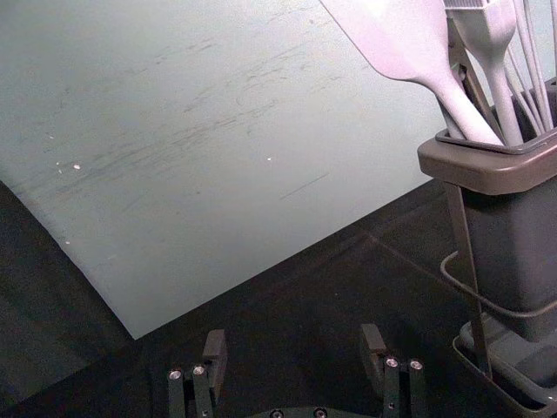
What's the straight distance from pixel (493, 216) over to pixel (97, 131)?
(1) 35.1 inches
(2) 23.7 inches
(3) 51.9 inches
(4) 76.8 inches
(2) 23.7 inches

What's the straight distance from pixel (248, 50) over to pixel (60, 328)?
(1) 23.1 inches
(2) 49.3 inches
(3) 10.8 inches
(1) 23.1 inches

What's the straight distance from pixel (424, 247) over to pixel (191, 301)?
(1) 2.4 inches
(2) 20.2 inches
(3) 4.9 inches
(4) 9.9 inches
(2) 20.2 inches

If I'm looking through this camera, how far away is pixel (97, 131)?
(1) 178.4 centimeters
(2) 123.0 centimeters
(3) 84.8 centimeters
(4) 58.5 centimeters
(4) 58.5 centimeters

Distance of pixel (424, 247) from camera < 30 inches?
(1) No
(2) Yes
(2) Yes

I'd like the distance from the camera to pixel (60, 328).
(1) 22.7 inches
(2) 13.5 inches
(1) 22.7 inches

